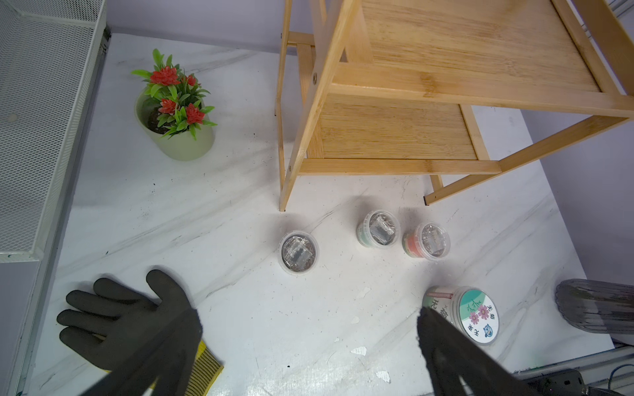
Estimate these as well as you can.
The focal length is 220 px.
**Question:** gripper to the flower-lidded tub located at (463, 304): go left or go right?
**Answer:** right

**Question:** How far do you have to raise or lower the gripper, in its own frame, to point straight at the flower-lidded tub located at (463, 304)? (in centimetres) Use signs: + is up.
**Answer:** -23.4

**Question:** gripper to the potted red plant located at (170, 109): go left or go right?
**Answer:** left

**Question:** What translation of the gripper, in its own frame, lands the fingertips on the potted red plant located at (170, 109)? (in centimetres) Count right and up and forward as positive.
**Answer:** (-21.1, 4.5, 29.0)

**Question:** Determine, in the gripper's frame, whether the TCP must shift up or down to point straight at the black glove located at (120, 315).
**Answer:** down

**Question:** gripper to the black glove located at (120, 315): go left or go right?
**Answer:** left

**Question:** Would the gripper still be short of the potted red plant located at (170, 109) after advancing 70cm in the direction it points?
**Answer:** Nope.

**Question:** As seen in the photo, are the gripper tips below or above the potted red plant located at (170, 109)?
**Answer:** Below.

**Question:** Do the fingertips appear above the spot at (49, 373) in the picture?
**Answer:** Yep.

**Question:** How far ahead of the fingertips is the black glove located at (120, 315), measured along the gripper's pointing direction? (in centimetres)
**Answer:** 15.4

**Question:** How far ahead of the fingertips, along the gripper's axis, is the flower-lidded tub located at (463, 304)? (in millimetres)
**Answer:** 193

